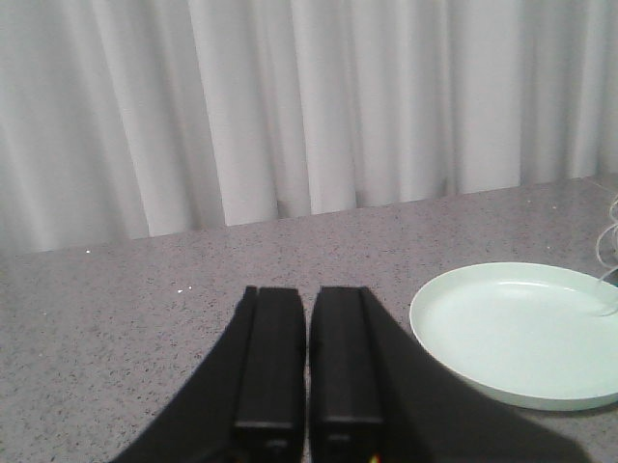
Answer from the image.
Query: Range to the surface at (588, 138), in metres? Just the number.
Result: 0.71
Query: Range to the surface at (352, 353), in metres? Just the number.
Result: 0.09
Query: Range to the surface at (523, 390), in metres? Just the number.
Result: 0.33
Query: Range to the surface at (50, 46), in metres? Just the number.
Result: 0.63
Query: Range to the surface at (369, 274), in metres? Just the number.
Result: 0.52
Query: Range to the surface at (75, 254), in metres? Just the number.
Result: 0.69
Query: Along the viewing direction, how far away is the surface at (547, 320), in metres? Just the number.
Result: 0.40
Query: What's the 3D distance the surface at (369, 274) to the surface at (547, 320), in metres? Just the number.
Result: 0.18
